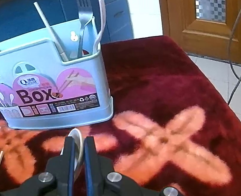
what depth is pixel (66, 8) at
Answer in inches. It's 35.5 inches away.
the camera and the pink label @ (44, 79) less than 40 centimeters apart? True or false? true
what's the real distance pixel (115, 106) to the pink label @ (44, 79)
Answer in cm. Around 12.4 centimeters.
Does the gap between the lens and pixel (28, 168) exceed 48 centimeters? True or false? false
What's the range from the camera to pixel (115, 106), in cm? Depth: 29.7 centimeters.
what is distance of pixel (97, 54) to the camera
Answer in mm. Pixel (97, 54) sits about 218 millimeters away.
